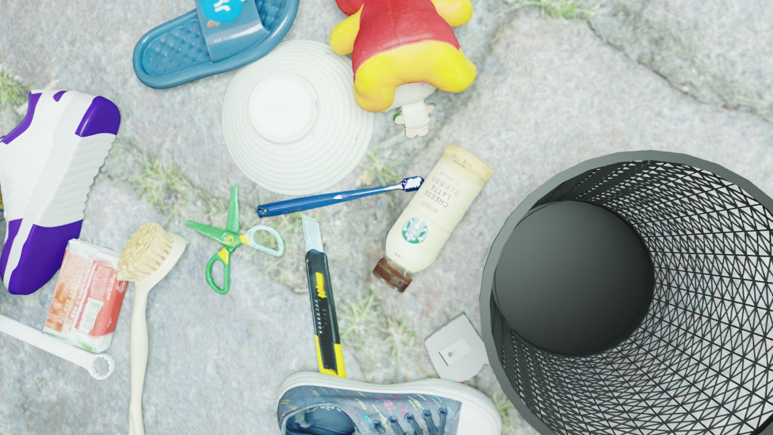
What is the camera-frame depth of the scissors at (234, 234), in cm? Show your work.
Edge pixels: (208, 283), (277, 231)
Real size across the line of sight: about 9.8 cm
Size in the image = sqrt((277 - 208)^2 + (283 - 231)^2) = 86 px
Focal length: about 620 px
Distance from the camera = focal length * real size / size in the image = 620 * 9.8 / 86 = 70.7 cm
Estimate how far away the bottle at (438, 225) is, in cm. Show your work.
Edge pixels: (474, 154), (386, 283)
Real size across the line of sight: about 16.4 cm
Size in the image = sqrt((474 - 386)^2 + (283 - 154)^2) = 156 px
Distance from the camera = focal length * real size / size in the image = 620 * 16.4 / 156 = 65.2 cm
